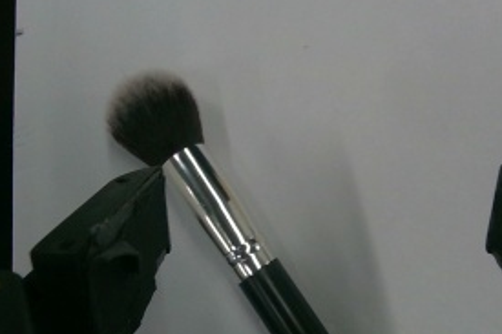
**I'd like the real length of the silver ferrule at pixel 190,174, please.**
5.1 cm

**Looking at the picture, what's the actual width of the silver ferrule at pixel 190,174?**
1.5 cm

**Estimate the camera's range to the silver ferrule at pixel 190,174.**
14.3 cm

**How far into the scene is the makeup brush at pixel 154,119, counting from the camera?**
14.3 cm

